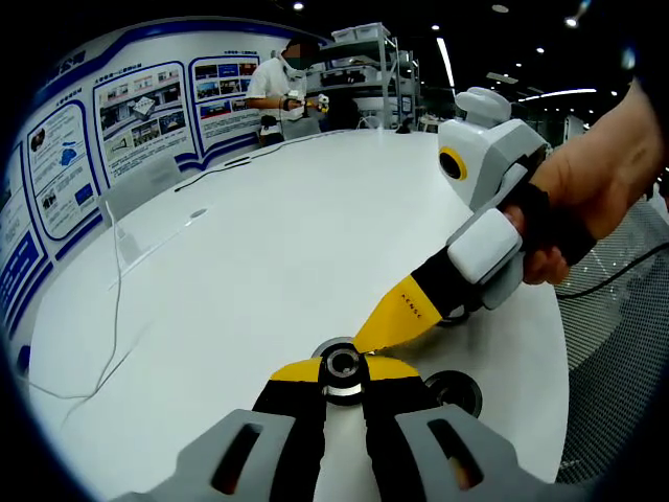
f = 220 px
Check: pixel column 215, row 147 nearer than 76 centimeters to camera? Answer: no
what is distance of pixel column 510, row 347 to the camera
Round it. Answer: roughly 12 centimeters
What's the depth to pixel column 456, row 226? Round it. Answer: roughly 27 centimeters
Estimate how far from the lens pixel column 376, row 100 is. Round it. Answer: roughly 226 centimeters
Estimate depth: pixel column 221, row 105. Round it. Answer: roughly 168 centimeters
